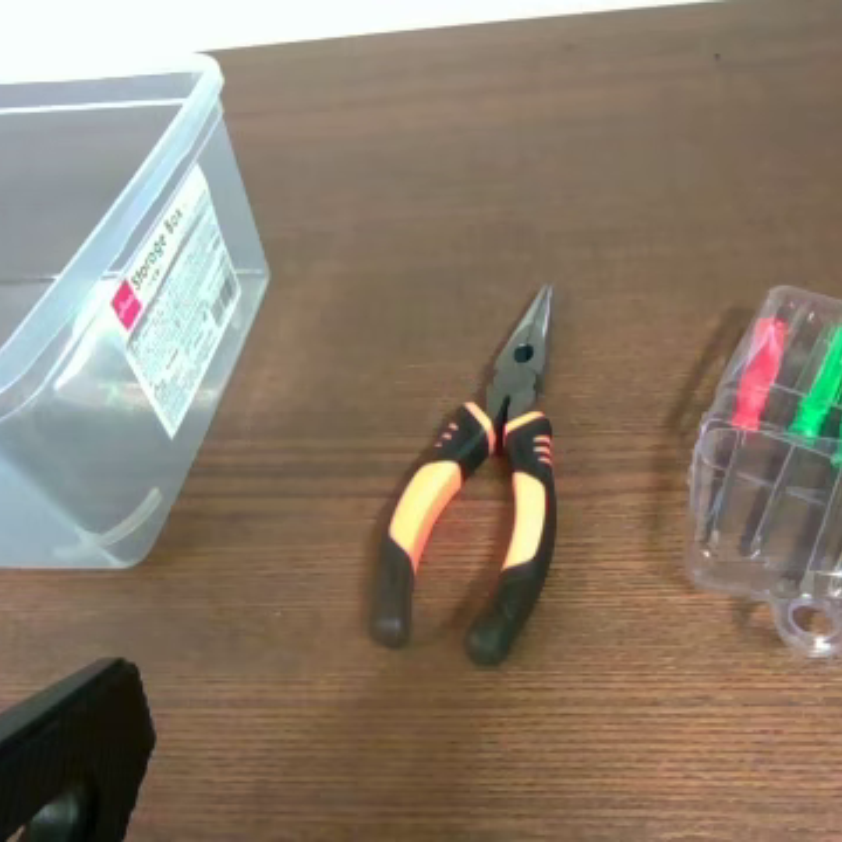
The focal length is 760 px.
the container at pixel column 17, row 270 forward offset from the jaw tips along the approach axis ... 30.6cm
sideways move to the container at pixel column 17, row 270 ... left 24.8cm
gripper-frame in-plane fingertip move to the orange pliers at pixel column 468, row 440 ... left 1.2cm; down 4.7cm
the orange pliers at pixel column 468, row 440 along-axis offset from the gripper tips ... 16.9cm
